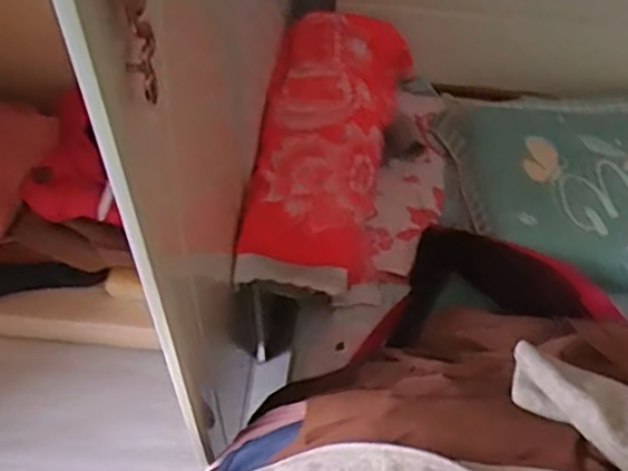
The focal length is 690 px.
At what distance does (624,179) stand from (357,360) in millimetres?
593

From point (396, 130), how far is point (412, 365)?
48.3cm

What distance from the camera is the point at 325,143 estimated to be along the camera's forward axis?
1.139 meters

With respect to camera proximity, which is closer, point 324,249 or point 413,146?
point 324,249

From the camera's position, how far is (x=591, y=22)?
1.378 meters

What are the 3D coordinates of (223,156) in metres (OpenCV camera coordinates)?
(-0.154, -0.135, 1.196)

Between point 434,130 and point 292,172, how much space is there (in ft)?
1.227

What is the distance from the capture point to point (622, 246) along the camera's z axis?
1153 mm

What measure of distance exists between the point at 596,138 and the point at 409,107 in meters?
0.362

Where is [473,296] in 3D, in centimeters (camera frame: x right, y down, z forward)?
(25.3, 9.7, 107.7)

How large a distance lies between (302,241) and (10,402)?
700 mm

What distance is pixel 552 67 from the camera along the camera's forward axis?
141.8cm

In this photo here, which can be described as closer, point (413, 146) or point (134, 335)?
point (413, 146)

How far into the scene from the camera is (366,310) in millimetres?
1163

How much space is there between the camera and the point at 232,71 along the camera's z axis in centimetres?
99.9

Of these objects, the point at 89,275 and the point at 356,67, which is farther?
the point at 89,275

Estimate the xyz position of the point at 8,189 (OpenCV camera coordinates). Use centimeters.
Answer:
(-57.8, -8.7, 136.9)

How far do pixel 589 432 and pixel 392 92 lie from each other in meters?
0.765

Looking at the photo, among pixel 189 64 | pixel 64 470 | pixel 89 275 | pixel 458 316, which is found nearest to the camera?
pixel 189 64

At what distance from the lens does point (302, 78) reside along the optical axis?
1.221m

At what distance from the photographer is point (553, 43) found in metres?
1.380

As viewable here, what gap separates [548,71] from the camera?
1421 millimetres

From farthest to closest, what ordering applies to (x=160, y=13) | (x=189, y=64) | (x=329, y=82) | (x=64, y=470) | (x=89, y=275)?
(x=89, y=275)
(x=64, y=470)
(x=329, y=82)
(x=189, y=64)
(x=160, y=13)
